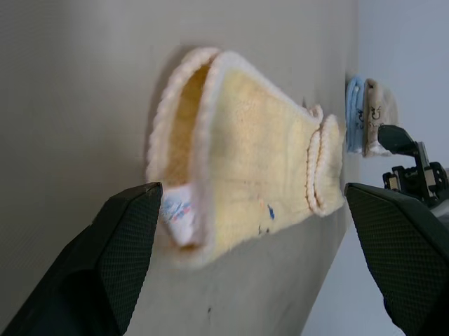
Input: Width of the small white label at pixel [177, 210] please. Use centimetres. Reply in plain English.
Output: From the image, the width of the small white label at pixel [177, 210] is estimated at 1.4 cm.
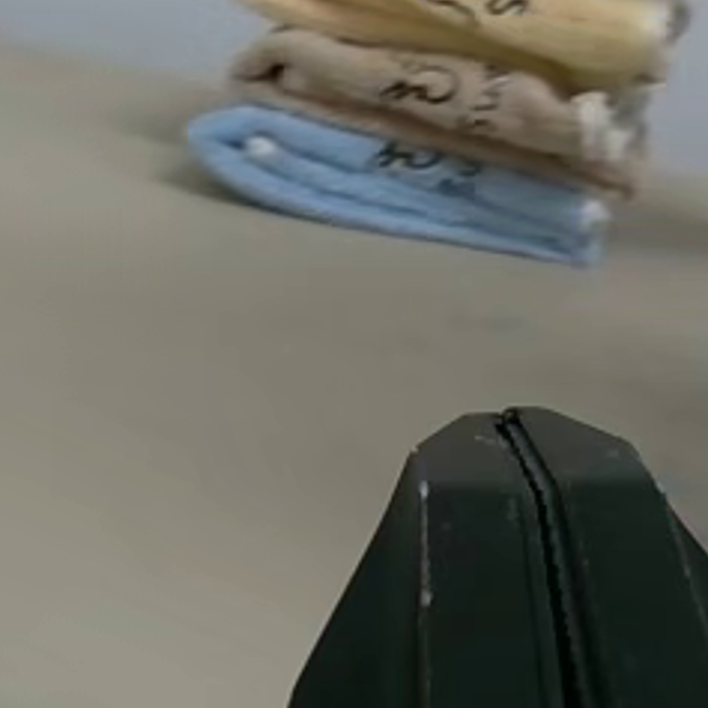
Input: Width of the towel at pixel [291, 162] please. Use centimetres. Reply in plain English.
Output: From the image, the width of the towel at pixel [291, 162] is estimated at 3.2 cm.
